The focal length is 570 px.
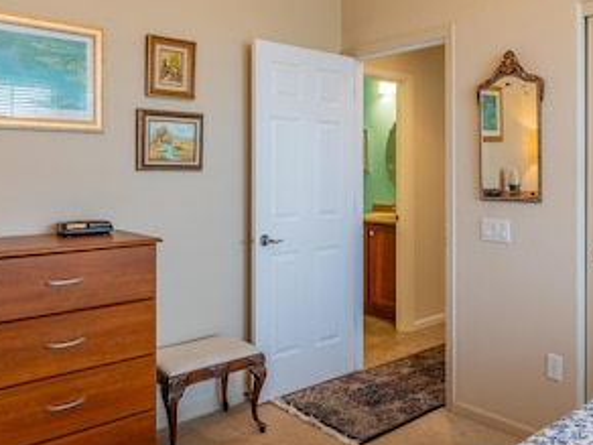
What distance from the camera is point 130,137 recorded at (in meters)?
2.90

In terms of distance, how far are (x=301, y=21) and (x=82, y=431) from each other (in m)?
2.58

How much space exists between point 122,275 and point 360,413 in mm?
1549

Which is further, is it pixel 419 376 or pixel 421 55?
pixel 421 55

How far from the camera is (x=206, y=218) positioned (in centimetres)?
319

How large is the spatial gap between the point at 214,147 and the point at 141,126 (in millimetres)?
440

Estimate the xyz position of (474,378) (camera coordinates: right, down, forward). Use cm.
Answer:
(97, 85, 300)

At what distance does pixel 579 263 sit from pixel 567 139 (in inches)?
22.9

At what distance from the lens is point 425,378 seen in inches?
143

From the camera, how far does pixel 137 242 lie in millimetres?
2386

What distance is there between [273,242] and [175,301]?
2.03 feet

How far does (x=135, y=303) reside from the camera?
2384 millimetres

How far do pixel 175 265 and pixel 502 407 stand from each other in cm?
187

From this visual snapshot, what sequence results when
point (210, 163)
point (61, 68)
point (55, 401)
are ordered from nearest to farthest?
point (55, 401) → point (61, 68) → point (210, 163)

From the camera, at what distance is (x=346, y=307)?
3677mm

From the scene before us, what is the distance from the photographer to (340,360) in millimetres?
3664

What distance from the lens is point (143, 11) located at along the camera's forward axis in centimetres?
293

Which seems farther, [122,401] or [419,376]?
[419,376]

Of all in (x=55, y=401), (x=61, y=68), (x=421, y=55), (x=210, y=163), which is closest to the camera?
(x=55, y=401)

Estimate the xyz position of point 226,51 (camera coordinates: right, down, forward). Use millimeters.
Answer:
(-381, -959, 3237)

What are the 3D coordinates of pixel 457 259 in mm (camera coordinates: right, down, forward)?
(889, 199, 3034)

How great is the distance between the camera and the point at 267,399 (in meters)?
3.33

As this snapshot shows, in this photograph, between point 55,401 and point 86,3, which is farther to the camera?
point 86,3
